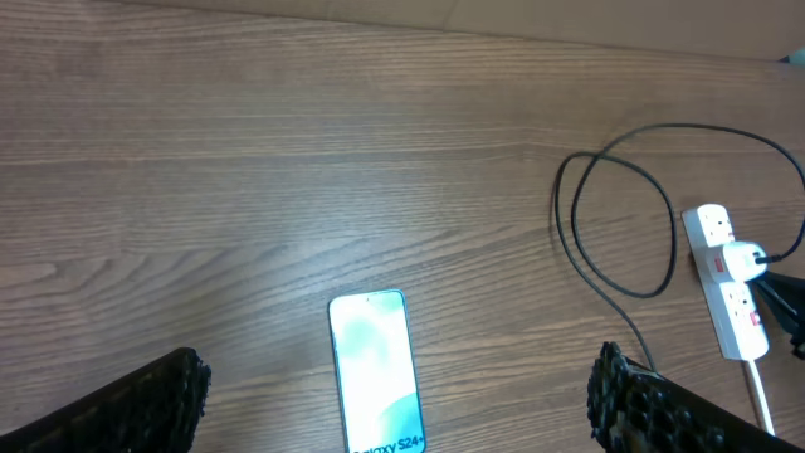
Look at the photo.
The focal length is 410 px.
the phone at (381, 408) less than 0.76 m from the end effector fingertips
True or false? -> True.
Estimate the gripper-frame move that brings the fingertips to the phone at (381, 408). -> Left by 0.020 m, then down by 0.253 m, then forward by 0.202 m.
